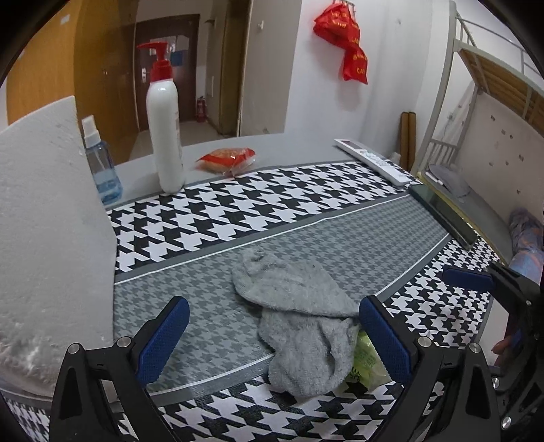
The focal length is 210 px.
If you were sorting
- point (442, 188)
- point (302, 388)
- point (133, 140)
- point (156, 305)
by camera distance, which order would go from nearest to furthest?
point (302, 388)
point (156, 305)
point (442, 188)
point (133, 140)

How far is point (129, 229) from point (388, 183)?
1.346 ft

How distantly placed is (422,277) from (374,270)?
0.07 m

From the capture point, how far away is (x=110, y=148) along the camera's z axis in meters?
1.24

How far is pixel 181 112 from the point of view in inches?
111.45

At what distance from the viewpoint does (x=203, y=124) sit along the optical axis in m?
2.87

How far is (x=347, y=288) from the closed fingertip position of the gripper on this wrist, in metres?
0.08

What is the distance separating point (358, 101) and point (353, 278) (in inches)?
64.83

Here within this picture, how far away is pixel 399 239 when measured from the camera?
229 mm

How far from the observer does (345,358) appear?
9.1cm

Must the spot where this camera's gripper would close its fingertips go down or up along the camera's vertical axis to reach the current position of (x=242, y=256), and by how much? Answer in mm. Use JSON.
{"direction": "up", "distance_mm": 19}

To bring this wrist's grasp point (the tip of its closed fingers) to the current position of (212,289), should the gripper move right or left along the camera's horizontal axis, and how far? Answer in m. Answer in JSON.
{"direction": "left", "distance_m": 0.050}

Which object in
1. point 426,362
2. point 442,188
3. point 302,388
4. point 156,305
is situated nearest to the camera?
point 426,362

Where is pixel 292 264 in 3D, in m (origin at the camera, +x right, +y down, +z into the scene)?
(0.015, 0.022, 0.164)

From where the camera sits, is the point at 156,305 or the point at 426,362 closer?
the point at 426,362

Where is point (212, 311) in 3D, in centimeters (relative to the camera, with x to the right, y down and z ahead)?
(-4.7, 5.7, 14.9)

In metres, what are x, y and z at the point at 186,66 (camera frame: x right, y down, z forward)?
(-1.394, -2.712, 2.302)

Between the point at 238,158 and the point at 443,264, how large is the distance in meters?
0.32

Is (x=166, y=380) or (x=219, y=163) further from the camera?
(x=219, y=163)

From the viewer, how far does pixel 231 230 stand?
212 millimetres

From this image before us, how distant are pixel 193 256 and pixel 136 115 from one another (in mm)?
3665

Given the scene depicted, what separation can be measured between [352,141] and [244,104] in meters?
1.59

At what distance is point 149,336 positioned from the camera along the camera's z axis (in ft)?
0.23

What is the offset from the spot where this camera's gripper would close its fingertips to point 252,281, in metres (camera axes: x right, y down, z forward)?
(-0.016, -0.001, 0.021)

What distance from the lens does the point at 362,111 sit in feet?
4.47

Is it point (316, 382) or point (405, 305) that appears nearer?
point (316, 382)

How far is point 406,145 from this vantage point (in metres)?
1.75
